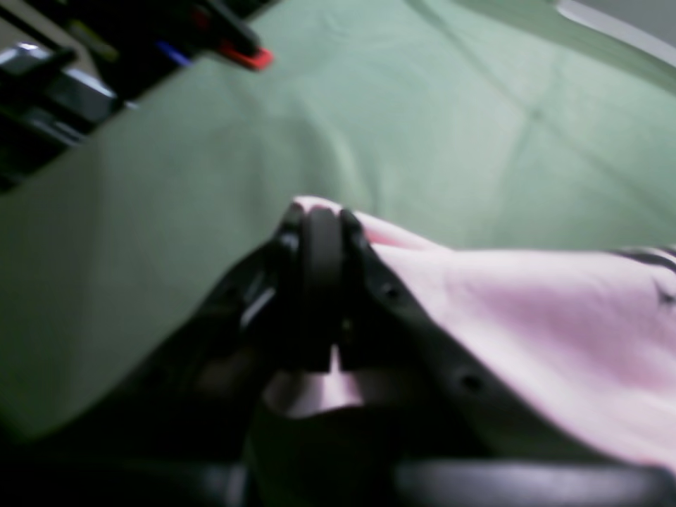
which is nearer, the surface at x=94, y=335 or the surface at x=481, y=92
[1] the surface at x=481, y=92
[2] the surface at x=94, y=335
2
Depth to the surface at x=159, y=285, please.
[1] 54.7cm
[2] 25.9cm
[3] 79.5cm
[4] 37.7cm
2
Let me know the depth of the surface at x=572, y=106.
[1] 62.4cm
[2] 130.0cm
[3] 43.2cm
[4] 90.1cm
3
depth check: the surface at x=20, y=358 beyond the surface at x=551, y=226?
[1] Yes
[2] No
2
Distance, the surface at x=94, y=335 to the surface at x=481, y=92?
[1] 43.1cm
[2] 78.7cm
1
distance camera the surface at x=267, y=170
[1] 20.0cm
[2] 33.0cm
2
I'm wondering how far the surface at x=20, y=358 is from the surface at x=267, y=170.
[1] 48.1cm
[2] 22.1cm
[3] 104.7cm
2
